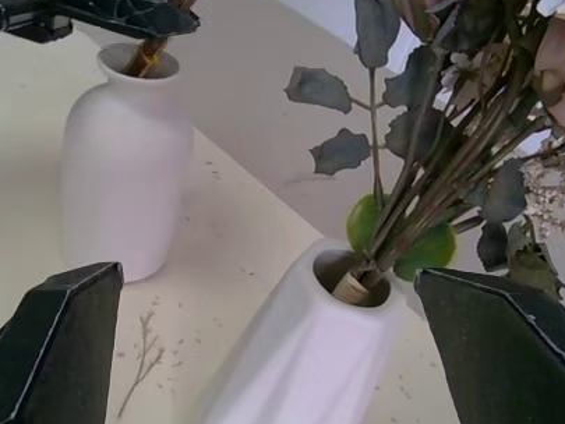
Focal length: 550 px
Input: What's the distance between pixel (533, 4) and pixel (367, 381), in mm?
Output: About 139 mm, straight-line.
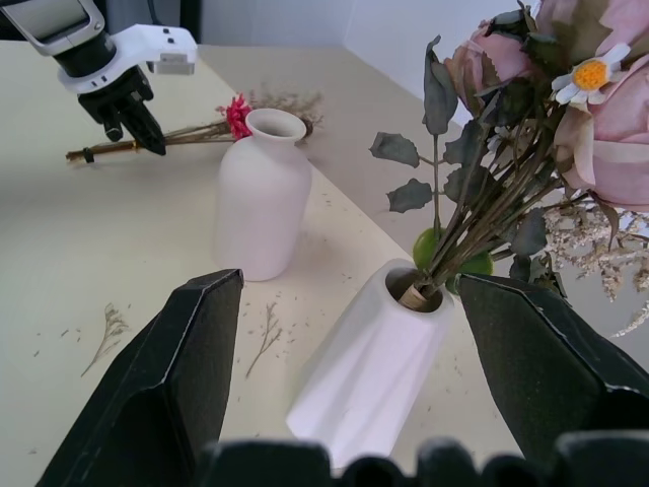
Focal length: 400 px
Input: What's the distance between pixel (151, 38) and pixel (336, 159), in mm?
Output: About 283 mm, straight-line.
